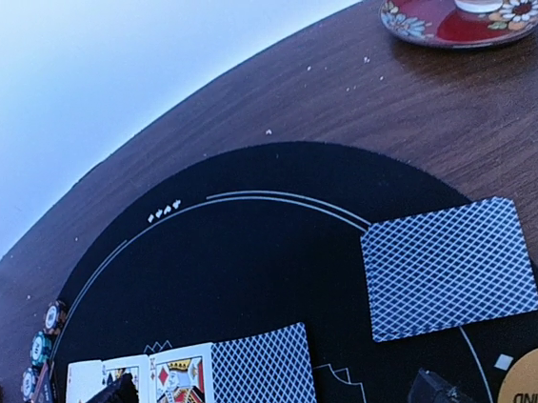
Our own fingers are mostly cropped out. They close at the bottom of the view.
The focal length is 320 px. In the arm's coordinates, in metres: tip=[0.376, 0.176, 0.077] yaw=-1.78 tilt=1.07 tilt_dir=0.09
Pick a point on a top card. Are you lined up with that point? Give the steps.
Top card: at (446, 269)
Spot straight below the gripper: (341, 400)
Error right in the picture ≈ 0.062 m
Error up in the picture ≈ 0.056 m
Picture right, in the arm's axes = (cos(yaw), sin(yaw)) = (cos(-1.78), sin(-1.78)) = (-0.208, -0.978)
Picture up, in the arm's axes = (-sin(yaw), cos(yaw)) = (0.978, -0.208)
Move = error right × picture right + error up × picture up = 0.062 × (-0.208, -0.978) + 0.056 × (0.978, -0.208) = (0.042, -0.072) m
New position = tip + move = (0.376, 0.176) + (0.042, -0.072) = (0.418, 0.104) m
Distance to move = √(0.042² + (-0.072)²) = 0.083 m
Lined up (within 0.02 m)? 0.083 ≥ 0.02, so no
